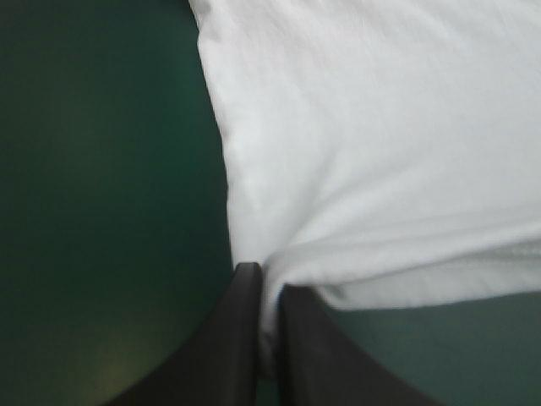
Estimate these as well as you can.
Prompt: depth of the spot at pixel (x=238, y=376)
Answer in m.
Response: 0.066 meters.

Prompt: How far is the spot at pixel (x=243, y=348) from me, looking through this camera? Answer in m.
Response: 0.076 meters.

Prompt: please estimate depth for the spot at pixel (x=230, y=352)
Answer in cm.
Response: 7.3 centimeters.

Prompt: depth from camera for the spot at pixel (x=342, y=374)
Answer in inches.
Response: 2.6 inches.

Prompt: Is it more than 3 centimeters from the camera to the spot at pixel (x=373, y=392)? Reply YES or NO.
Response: YES.

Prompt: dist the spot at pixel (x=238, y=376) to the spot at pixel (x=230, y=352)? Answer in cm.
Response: 0.8 centimeters.

